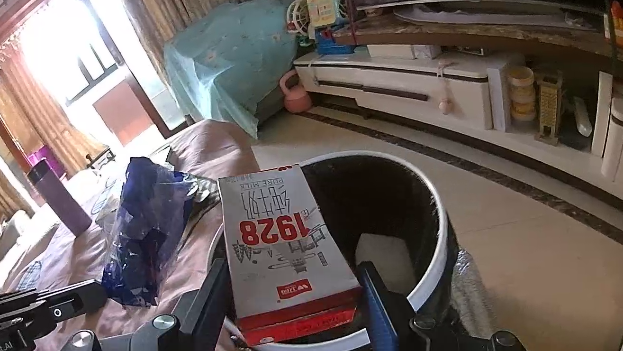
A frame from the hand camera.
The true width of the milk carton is 0.04 meters.
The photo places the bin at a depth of 0.15 meters.
